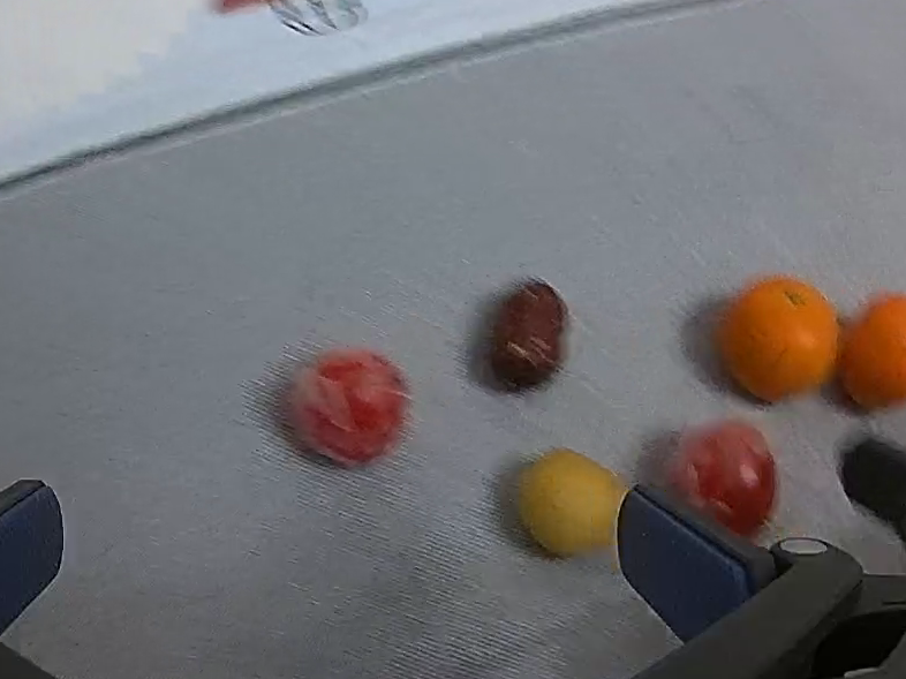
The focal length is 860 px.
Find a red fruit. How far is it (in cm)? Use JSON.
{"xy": [348, 399], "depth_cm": 21.6}
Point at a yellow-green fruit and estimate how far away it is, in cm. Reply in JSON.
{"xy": [566, 492], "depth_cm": 20.7}
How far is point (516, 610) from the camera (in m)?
0.206
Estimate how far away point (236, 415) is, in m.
0.237
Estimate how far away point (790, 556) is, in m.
0.094
